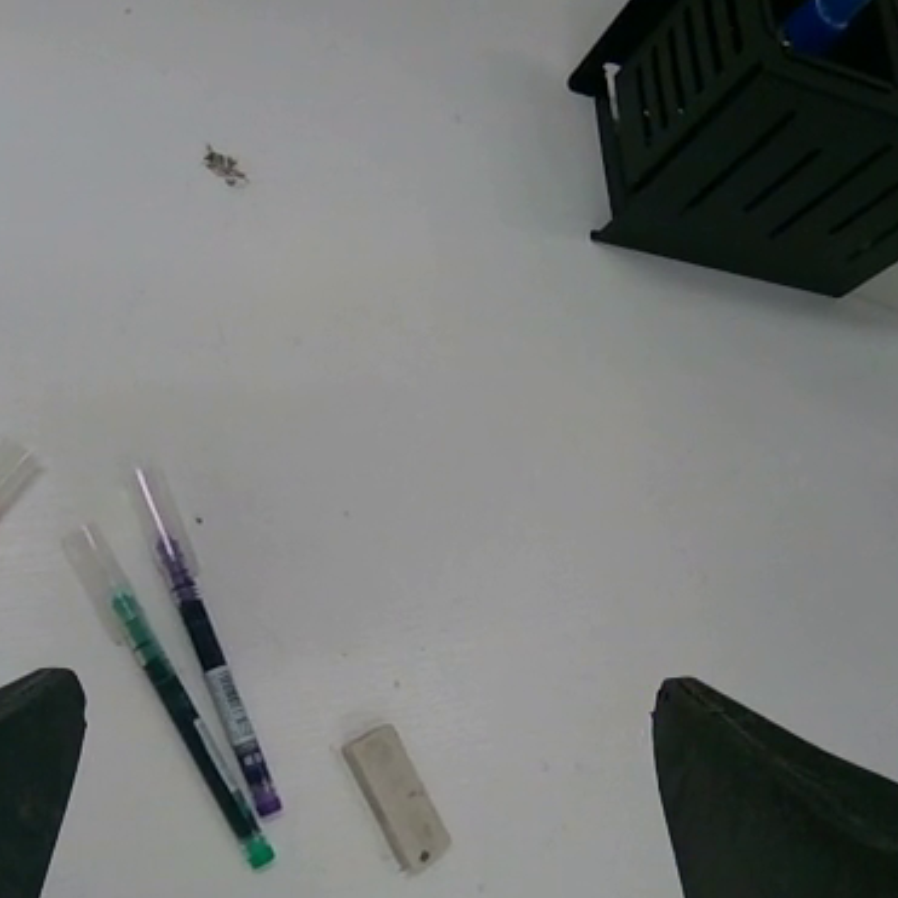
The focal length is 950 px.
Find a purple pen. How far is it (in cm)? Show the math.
Location: (160, 521)
Endpoints: (143, 468), (267, 817)
Span in pixels = sqrt((267 - 143)^2 + (817 - 468)^2) = 370 px
Physical span: about 14.2 cm
Depth = focal length * physical span / span in pixels = 950 * 14.2 / 370 = 36.5 cm
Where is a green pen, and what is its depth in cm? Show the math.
Location: (93, 557)
Endpoints: (77, 531), (262, 868)
Span in pixels = sqrt((262 - 77)^2 + (868 - 531)^2) = 384 px
Physical span: about 14.2 cm
Depth = focal length * physical span / span in pixels = 950 * 14.2 / 384 = 35.1 cm
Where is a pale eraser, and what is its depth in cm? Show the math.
Location: (383, 768)
Endpoints: (365, 734), (430, 864)
Span in pixels = sqrt((430 - 365)^2 + (864 - 734)^2) = 145 px
Physical span: about 5.6 cm
Depth = focal length * physical span / span in pixels = 950 * 5.6 / 145 = 36.7 cm
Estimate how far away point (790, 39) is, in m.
0.435
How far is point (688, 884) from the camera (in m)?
0.131
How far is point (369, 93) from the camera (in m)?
0.471
